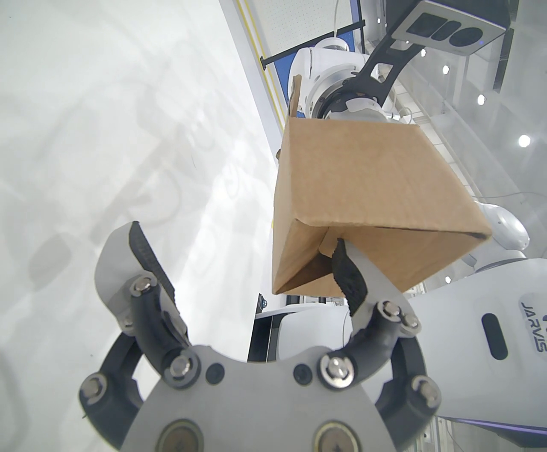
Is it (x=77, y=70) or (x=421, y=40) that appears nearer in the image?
(x=421, y=40)

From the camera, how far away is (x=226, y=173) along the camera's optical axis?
0.37 meters

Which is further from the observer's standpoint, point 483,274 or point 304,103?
point 483,274

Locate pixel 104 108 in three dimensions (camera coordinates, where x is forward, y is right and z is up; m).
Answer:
(0.174, -0.141, 0.108)

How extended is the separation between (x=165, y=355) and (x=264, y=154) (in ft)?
1.87

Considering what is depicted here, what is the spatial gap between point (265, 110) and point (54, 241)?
109.23 inches

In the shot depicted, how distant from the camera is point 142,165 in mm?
208

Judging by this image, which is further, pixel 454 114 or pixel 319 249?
pixel 454 114

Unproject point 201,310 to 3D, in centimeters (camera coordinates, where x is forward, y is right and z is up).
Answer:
(27.4, -8.1, -11.0)

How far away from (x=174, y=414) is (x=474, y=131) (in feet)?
18.12

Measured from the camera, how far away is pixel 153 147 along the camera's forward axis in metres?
0.22

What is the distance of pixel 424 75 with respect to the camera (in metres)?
4.41

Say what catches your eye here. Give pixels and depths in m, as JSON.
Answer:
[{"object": "carton", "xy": [372, 193], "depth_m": 0.082}]

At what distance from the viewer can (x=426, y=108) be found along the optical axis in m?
4.53

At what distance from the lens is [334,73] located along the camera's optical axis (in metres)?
0.20

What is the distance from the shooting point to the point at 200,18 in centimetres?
32.2

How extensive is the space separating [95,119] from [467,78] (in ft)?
18.75

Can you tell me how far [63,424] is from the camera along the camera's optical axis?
121mm
